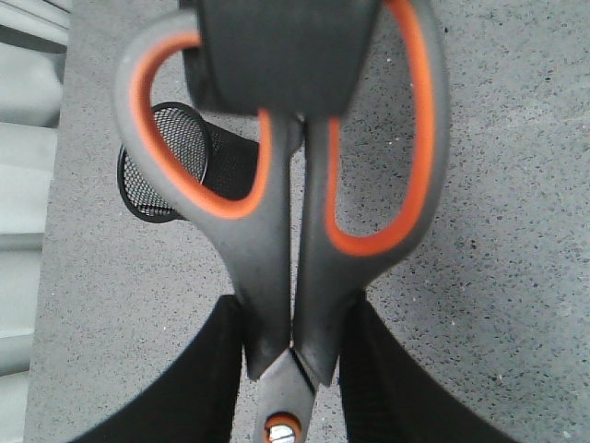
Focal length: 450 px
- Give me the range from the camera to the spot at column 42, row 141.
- 21.1 inches
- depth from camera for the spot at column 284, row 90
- 3.4 inches
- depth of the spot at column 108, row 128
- 20.1 inches
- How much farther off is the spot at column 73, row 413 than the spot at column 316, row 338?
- 14.1 inches
